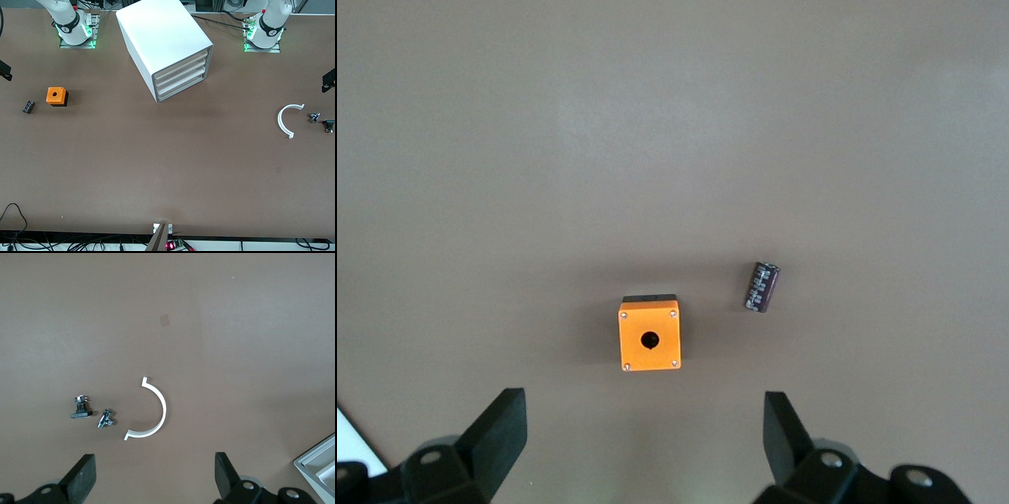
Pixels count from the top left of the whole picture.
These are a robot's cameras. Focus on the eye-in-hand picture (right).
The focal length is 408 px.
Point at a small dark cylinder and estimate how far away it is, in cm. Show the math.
Position in the image: (762, 287)
Edge pixels: (753, 311), (768, 264)
Apparent span = sqrt((768 - 753)^2 + (311 - 264)^2) = 49 px
Physical span ≈ 6.4 cm
Depth = focal length * physical span / apparent span = 408 * 6.4 / 49 = 53.3 cm
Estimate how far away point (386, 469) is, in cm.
57.5
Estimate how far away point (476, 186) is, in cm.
50.9
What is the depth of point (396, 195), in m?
0.507
